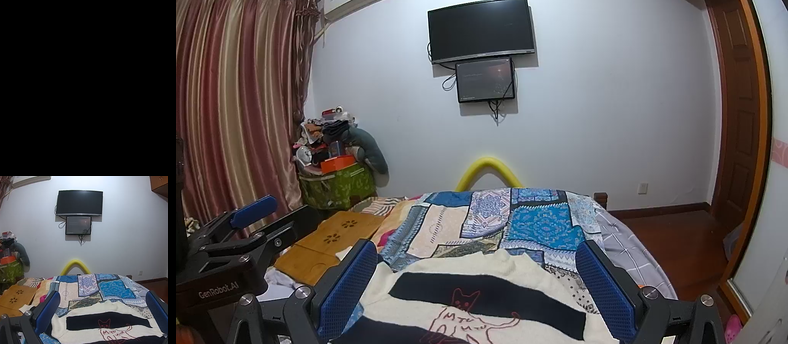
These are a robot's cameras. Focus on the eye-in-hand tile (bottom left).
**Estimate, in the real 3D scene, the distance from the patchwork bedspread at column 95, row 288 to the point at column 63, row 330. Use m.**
I get 0.520 m.

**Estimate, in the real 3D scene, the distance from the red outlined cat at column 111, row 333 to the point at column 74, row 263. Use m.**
I get 1.471 m.

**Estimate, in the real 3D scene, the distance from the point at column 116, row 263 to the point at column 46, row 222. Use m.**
I get 1.428 m.

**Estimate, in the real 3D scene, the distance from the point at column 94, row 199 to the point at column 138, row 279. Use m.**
I get 1.763 m.

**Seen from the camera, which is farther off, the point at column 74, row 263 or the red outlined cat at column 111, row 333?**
The point at column 74, row 263 sits farther back.

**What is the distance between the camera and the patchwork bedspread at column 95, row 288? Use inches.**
Looks like 32.8 in.

